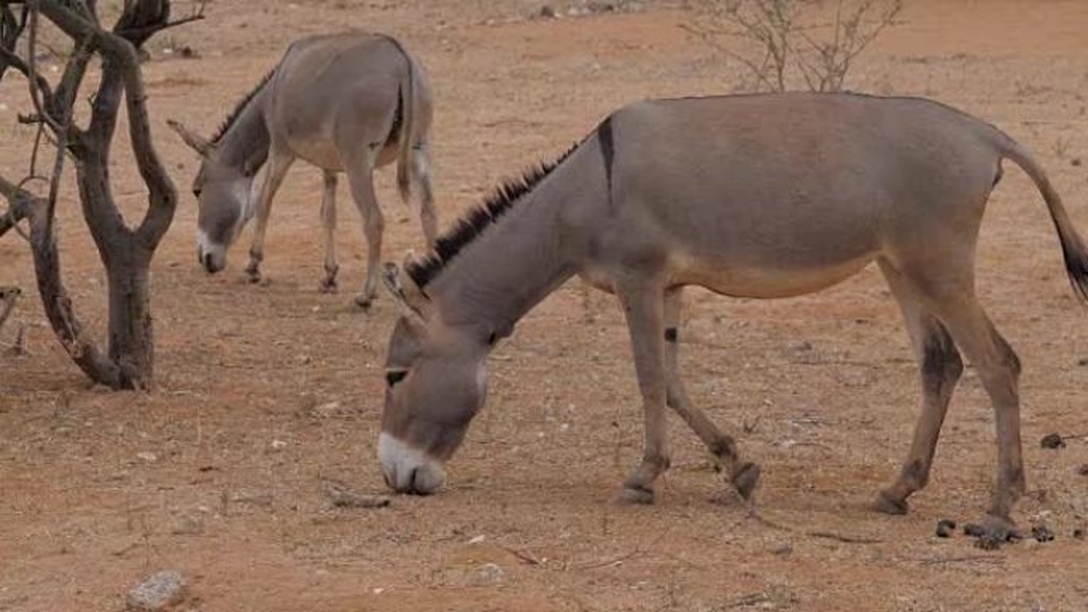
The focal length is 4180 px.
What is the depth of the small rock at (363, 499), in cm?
1495.3
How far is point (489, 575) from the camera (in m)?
13.203
